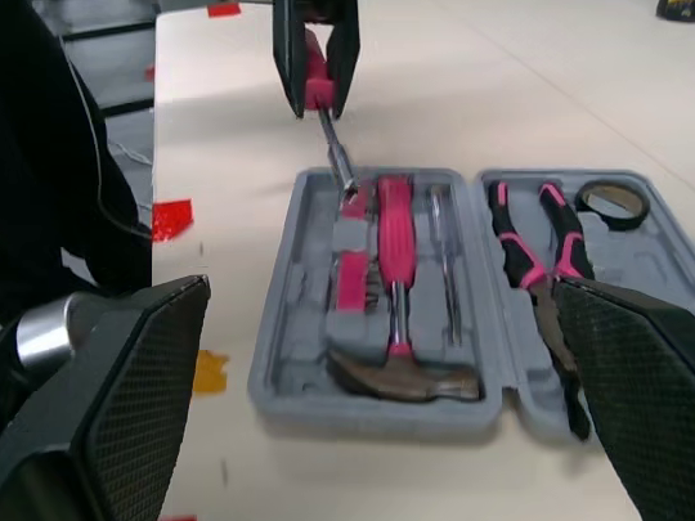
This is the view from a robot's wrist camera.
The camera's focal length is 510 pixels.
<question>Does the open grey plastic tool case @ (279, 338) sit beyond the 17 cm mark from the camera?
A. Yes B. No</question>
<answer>A.</answer>
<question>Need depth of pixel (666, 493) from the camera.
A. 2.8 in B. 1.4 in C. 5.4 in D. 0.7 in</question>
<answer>A.</answer>
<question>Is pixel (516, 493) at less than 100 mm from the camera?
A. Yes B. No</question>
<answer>B.</answer>
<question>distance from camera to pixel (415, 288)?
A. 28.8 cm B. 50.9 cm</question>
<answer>A.</answer>
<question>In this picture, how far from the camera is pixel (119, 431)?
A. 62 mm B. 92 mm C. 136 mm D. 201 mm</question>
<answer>A.</answer>
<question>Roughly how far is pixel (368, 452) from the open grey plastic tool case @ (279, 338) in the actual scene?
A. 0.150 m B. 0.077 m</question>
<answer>B.</answer>
